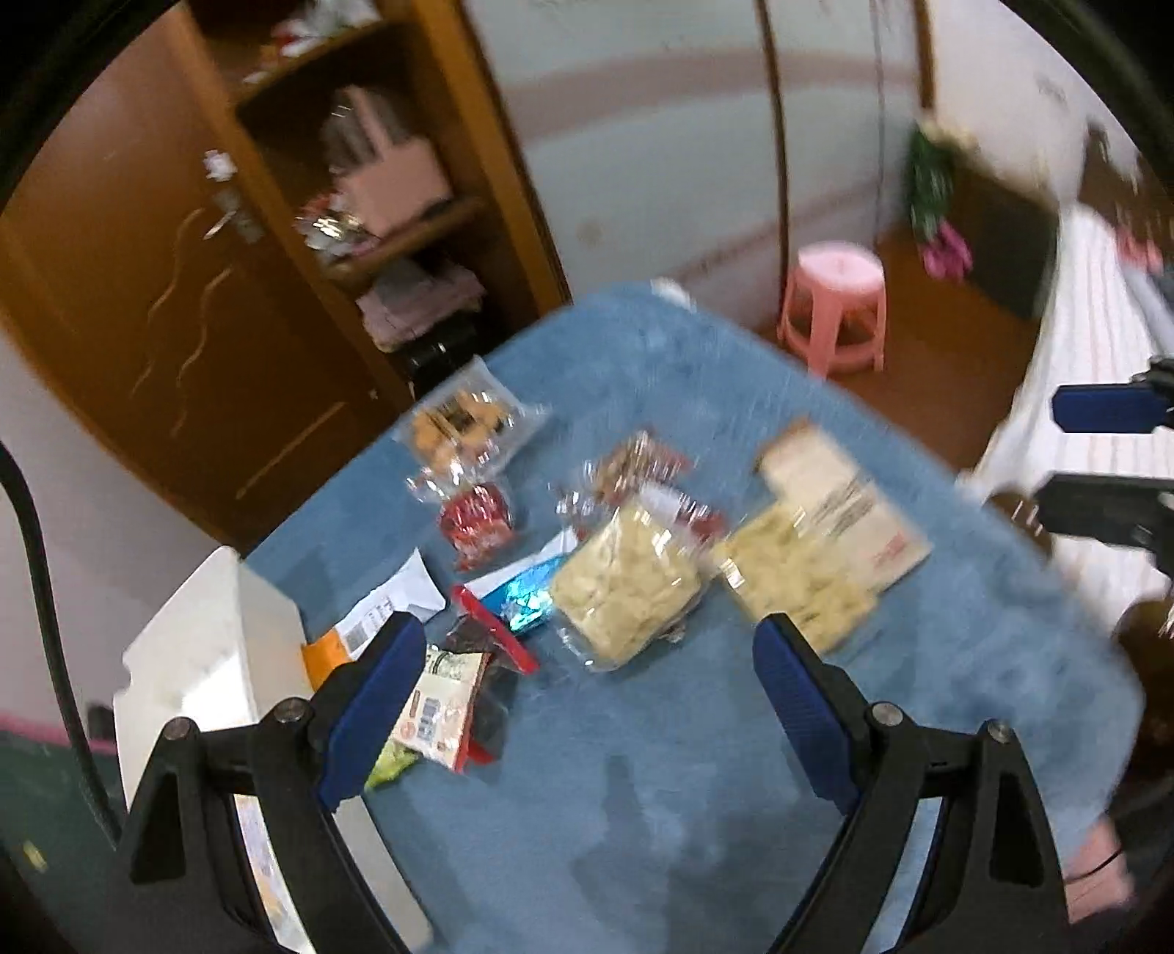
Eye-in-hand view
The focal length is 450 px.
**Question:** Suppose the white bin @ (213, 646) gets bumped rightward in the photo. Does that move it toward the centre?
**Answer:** yes

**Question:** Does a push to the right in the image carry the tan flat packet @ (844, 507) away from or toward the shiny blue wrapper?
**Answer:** away from

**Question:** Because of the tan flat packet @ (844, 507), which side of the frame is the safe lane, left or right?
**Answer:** left

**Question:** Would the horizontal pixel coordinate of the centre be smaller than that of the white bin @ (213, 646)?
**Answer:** no

